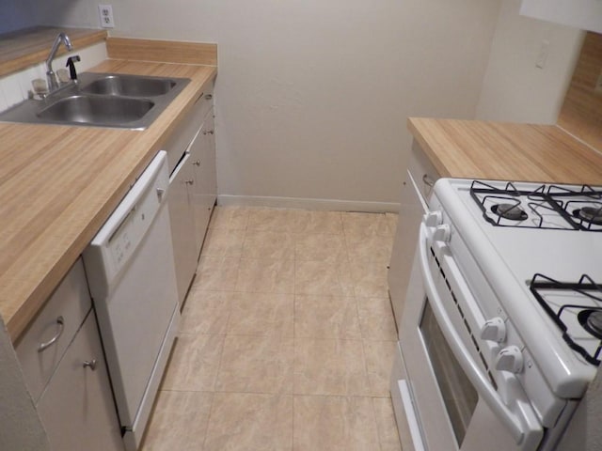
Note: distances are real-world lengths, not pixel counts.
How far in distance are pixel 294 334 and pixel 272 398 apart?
37cm

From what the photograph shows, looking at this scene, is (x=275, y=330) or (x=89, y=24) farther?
(x=89, y=24)

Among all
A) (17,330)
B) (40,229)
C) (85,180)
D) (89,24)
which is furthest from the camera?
(89,24)

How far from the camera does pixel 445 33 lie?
2.53 meters

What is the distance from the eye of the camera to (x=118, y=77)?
224 centimetres

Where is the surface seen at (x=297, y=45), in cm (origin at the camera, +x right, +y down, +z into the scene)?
(-2, -107, 257)

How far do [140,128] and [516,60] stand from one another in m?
1.92

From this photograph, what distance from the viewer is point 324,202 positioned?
3.07 meters

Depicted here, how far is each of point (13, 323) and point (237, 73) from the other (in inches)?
86.7

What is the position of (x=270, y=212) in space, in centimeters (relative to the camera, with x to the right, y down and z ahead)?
(-21, -9, 303)

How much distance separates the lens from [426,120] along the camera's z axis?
186 centimetres

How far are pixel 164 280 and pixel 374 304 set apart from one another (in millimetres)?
1118

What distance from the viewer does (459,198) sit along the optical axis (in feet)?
3.82

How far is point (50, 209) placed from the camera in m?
1.03

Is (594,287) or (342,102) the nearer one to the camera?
(594,287)

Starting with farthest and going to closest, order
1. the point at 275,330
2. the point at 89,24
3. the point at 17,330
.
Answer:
the point at 89,24
the point at 275,330
the point at 17,330

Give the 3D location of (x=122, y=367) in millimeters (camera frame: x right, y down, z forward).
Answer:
(-502, 401, 1216)

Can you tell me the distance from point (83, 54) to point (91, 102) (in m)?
0.48

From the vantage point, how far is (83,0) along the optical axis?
239 cm

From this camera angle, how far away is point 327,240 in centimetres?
276

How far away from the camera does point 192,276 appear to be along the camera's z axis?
2.21 metres

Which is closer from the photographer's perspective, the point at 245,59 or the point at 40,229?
the point at 40,229

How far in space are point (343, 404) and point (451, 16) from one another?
218cm
